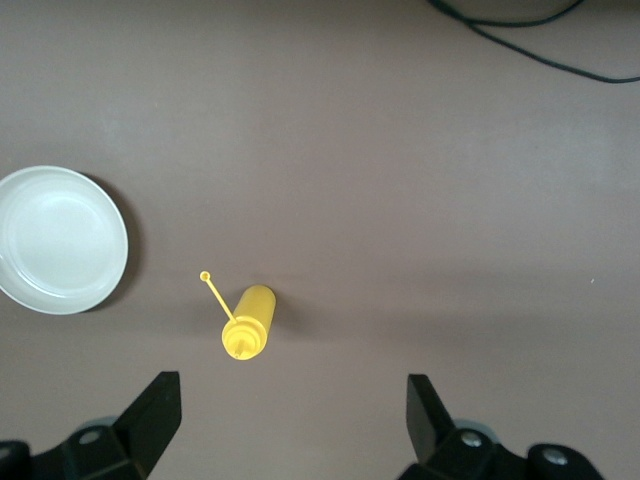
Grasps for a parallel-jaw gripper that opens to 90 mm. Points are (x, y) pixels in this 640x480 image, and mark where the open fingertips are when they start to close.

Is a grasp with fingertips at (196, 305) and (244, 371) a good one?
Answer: No

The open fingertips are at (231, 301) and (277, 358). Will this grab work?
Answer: No

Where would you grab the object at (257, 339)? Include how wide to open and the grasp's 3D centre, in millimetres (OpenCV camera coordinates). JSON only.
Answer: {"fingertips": [[215, 321], [267, 359]], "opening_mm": 69, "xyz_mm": [-86, 105, 410]}

